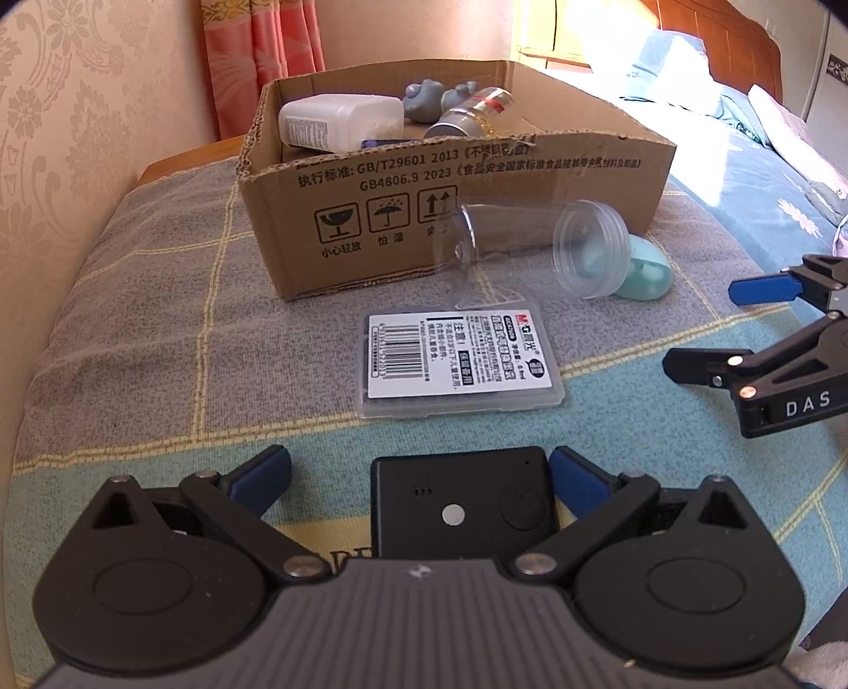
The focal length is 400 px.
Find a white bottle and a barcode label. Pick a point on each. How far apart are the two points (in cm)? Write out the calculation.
White bottle: pixel (334, 123), depth ≈ 24.0 cm
Barcode label: pixel (437, 352), depth ≈ 17.0 cm
Gap in the image plane ≈ 17.6 cm
Depth gap = 24.0 − 17.0 = 7.0 cm
Total distance = √(gap in the image plane² + depth gap²) = √(17.6² + 7.0²) = 18.9 cm
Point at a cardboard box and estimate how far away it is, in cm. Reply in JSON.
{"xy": [322, 226], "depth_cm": 17.0}
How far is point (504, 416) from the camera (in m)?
0.16
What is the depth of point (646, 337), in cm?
19.0
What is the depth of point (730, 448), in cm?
14.7
